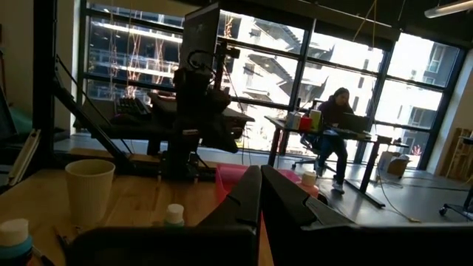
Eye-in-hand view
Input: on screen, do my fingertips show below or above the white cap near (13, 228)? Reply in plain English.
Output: In the picture, the fingertips are above the white cap near (13, 228).
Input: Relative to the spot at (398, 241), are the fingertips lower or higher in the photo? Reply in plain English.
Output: In the photo, the fingertips appear higher than the spot at (398, 241).
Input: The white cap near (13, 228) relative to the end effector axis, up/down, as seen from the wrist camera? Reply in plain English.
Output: Offset is 152mm down.
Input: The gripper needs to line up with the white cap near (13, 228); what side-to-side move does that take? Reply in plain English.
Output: Roughly 284mm to the left for the white cap near (13, 228).
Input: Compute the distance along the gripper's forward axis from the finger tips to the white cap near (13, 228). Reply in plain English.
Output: About 132mm.
